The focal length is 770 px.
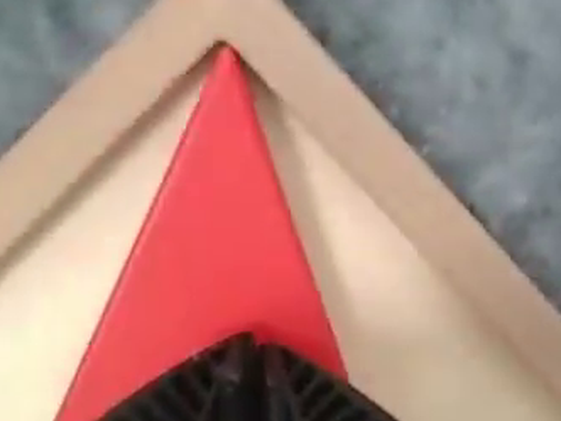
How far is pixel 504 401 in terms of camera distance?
0.446 ft

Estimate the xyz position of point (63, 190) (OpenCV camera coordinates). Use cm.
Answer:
(-3.3, -0.3, 11.7)

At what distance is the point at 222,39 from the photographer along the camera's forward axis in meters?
0.115

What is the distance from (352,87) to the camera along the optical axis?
117 mm

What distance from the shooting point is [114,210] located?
12.4 centimetres

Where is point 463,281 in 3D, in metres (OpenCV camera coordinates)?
(0.030, 0.012, 0.125)

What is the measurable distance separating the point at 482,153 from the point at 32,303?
78 millimetres

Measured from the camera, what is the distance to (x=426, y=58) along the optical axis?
0.405 ft

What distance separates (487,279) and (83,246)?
6.6 cm

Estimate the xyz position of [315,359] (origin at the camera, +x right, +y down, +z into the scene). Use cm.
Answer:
(0.6, 2.5, 13.0)

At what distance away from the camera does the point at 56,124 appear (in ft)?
0.378

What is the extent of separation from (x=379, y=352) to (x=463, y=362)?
15mm

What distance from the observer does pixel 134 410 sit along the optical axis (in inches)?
4.07

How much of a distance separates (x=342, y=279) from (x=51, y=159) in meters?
0.051

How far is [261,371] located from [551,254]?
0.054 m

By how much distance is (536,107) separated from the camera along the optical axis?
0.126m

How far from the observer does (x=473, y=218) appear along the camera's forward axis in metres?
0.129

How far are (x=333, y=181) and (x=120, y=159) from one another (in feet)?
0.113
